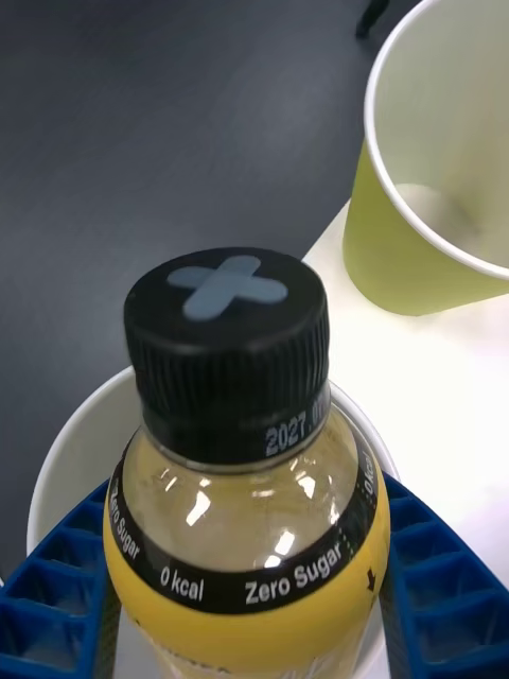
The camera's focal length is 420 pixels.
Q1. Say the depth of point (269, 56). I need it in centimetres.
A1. 131.0 centimetres.

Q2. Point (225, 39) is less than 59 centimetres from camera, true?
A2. No.

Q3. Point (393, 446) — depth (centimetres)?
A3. 44.6 centimetres.

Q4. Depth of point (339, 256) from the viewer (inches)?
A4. 18.8 inches.

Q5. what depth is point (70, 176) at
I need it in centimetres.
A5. 128.7 centimetres.

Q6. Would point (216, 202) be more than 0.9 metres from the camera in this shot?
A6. Yes.

